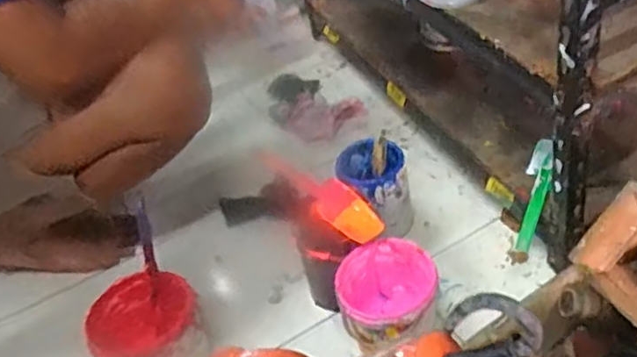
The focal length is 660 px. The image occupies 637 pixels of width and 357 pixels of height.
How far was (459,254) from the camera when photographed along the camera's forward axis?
3.180ft

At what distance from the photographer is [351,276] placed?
33.68 inches

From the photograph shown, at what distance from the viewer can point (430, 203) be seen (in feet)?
3.445

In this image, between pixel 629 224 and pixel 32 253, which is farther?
pixel 32 253

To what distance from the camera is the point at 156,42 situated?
0.829 m

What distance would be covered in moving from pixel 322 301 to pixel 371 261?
9.6 cm

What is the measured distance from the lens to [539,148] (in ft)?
3.162

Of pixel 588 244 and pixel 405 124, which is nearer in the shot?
pixel 588 244

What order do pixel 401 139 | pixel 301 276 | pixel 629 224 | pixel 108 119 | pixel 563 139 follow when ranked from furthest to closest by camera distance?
1. pixel 401 139
2. pixel 301 276
3. pixel 108 119
4. pixel 563 139
5. pixel 629 224

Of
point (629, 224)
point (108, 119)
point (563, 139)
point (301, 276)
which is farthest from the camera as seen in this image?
point (301, 276)

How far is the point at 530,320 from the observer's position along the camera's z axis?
0.253 meters

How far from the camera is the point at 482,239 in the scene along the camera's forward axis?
0.979 m

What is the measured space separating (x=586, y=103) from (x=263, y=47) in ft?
2.688

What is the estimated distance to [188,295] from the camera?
86.9cm

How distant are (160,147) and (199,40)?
0.490 ft

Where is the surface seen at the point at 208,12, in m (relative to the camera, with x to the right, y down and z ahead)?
(-0.137, -0.214, 0.884)

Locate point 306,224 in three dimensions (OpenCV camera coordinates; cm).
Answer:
(-1.3, 5.8, 86.8)

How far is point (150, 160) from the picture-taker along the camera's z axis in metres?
0.921

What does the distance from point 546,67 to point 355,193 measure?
299 mm

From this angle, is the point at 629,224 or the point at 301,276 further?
the point at 301,276

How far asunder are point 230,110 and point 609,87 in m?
0.752

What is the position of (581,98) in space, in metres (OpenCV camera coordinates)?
(0.288, -0.088, 0.692)

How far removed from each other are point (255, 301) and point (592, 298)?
0.481 m
